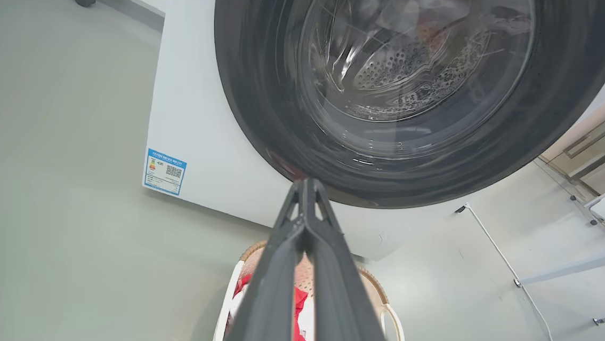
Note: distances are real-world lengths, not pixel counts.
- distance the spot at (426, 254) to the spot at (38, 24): 140.4cm
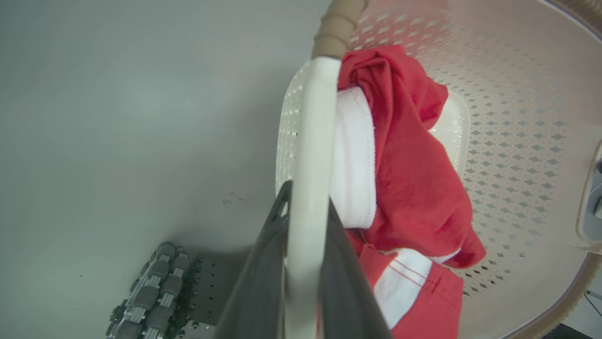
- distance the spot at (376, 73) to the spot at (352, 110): 3.0cm
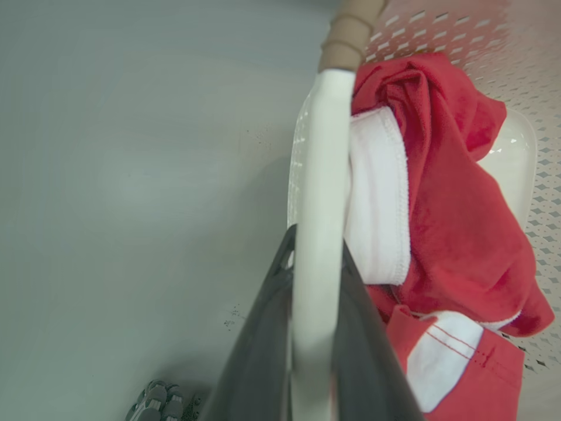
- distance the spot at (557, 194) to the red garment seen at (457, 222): 20.0cm
